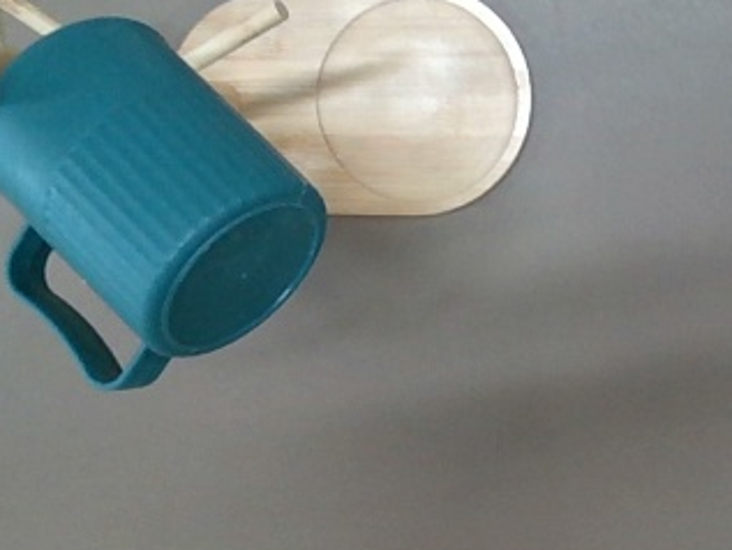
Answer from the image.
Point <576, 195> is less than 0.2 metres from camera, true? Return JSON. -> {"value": false}
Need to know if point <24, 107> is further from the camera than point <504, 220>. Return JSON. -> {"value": false}
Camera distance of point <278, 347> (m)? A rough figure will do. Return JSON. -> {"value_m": 0.57}
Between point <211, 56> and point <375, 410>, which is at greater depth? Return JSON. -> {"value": "point <375, 410>"}
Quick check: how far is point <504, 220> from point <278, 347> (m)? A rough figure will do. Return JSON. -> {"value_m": 0.16}
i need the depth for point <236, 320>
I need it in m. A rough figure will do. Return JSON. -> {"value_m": 0.32}
